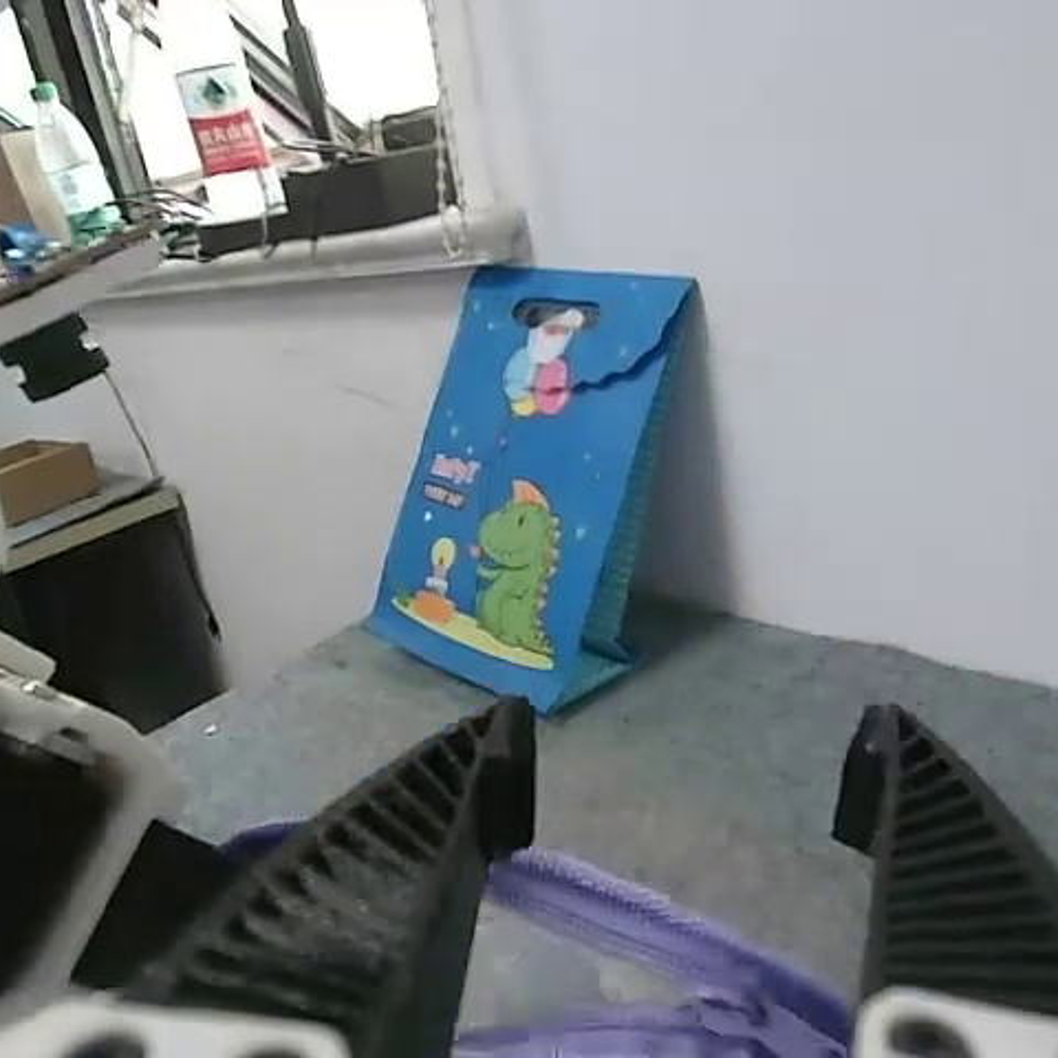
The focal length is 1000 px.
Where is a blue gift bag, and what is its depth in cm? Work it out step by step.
Location: (514, 549)
Endpoints: (491, 689), (560, 271)
Span in pixels = √((560 - 491)² + (689 - 271)²) = 424 px
Real span ≈ 24.4 cm
Depth = focal length × real span / span in pixels = 1000 × 24.4 / 424 = 57.5 cm
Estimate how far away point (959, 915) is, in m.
0.088
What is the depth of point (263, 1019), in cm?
7.2
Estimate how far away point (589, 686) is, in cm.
55.4
